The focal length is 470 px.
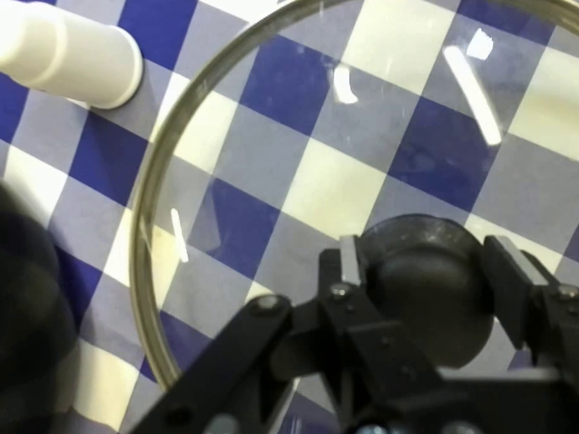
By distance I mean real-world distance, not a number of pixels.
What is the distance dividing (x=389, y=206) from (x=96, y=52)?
0.171 meters

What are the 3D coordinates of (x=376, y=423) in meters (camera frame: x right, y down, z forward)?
(0.016, 0.037, 0.083)

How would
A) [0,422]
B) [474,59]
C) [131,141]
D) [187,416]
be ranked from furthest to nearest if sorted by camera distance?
[131,141], [0,422], [474,59], [187,416]

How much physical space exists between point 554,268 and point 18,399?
10.88 inches

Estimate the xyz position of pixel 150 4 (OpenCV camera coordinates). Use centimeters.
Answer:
(-8.0, -12.4, 28.2)

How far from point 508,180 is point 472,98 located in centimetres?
4.4

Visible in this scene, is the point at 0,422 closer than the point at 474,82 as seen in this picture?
No

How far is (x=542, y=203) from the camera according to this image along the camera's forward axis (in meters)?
0.214

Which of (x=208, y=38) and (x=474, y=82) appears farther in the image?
(x=208, y=38)

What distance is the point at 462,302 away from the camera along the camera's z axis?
0.481 feet

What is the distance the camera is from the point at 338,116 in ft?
0.805

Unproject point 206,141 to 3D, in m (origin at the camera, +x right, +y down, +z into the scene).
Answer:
(-0.046, -0.043, 0.271)

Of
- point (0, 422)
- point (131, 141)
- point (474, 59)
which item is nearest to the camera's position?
point (474, 59)

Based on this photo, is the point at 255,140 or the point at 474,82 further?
the point at 255,140

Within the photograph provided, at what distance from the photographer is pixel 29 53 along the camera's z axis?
0.746ft

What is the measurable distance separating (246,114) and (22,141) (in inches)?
6.12

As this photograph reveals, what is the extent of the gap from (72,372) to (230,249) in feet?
0.414

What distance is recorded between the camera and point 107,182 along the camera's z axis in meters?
0.297

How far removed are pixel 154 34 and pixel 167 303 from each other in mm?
157

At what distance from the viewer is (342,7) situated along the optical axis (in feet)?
0.785

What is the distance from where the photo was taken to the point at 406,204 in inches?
9.32

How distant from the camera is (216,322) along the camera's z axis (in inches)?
10.90

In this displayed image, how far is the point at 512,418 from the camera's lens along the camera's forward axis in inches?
3.23
